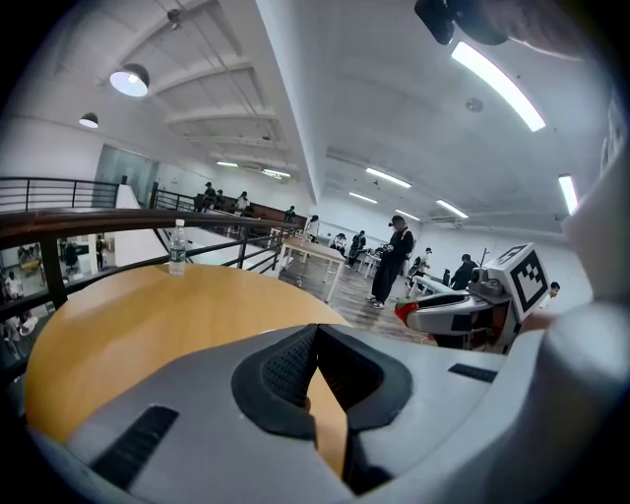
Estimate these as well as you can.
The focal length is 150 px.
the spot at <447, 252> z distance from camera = 474.1cm
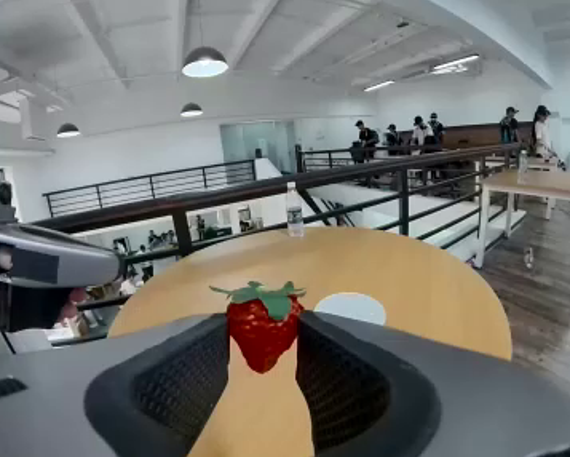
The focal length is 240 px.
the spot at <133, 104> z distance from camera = 499.7cm
